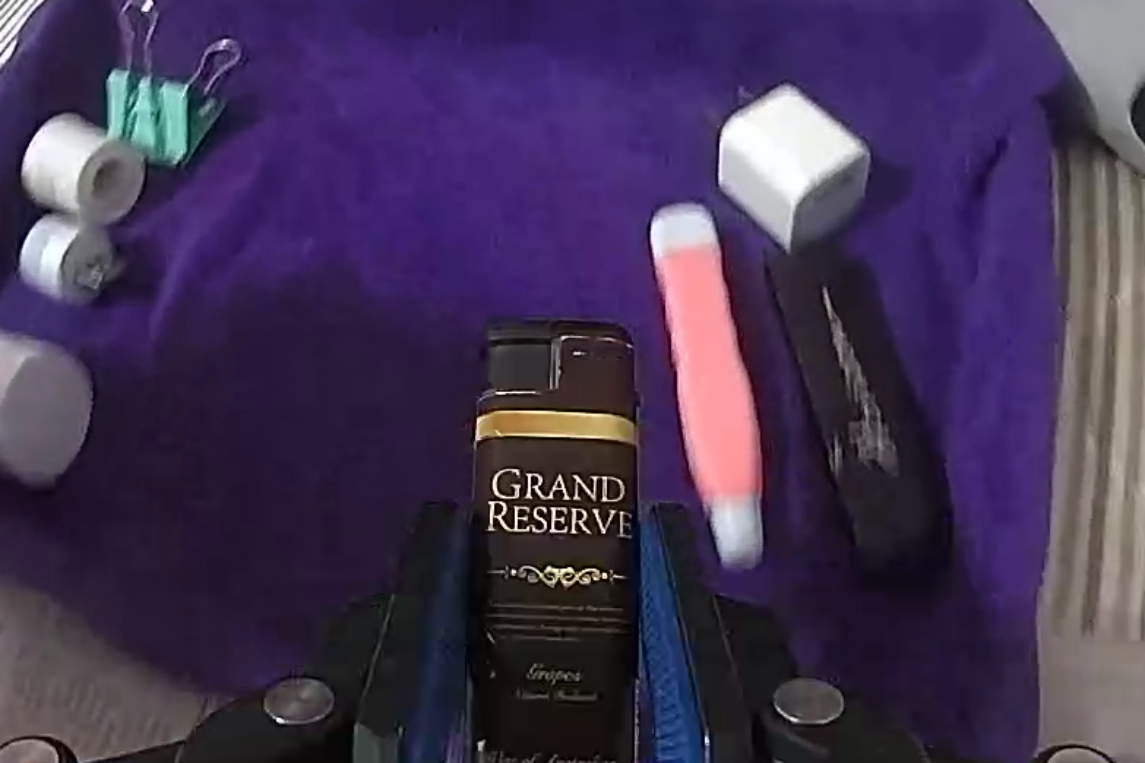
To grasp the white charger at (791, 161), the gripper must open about 0.040 meters.
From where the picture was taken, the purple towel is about 0.263 meters away.
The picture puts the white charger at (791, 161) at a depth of 0.211 meters.
